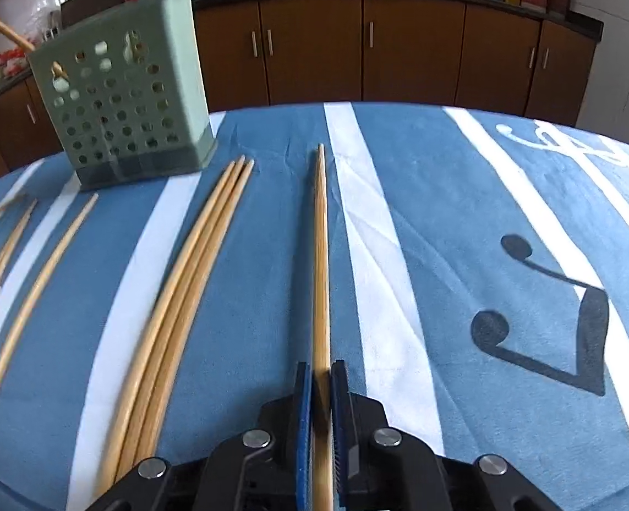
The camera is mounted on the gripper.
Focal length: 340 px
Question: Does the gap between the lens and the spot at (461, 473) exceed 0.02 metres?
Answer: yes

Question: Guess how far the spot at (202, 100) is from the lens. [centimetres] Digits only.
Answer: 24.1

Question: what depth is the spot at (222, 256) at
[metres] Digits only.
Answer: 0.183

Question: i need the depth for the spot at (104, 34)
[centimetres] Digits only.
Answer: 15.8

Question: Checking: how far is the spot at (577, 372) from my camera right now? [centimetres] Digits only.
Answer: 12.1

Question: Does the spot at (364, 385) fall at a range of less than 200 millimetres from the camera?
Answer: yes

